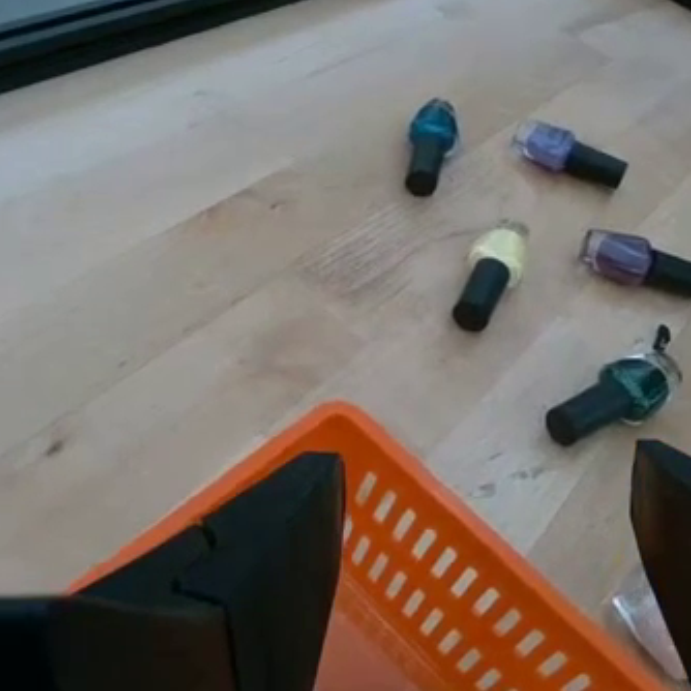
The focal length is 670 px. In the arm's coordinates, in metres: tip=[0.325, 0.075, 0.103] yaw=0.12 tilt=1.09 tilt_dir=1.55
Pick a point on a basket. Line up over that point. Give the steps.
Basket: pixel (470, 611)
Where the gripper would land: (359, 662)
Error right in the image ≈ 0.023 m
Error up in the image ≈ 0.005 m
Image right, in the arm's axes = (cos(yaw), sin(yaw)) = (cos(0.12), sin(0.12)) = (0.993, 0.120)
Image up, in the arm's axes = (-sin(yaw), cos(yaw)) = (-0.120, 0.993)
Move = error right * image right + error up * image up = 0.023 * (0.993, 0.120) + 0.005 * (-0.120, 0.993) = (0.022, 0.008) m
Goal = tip + move = (0.325, 0.075) + (0.022, 0.008) = (0.347, 0.083) m
Distance to move = sqrt(0.022^2 + 0.008^2) = 0.023 m
Lined up before moving (within 0.02 m)? 0.023 >= 0.02, so no
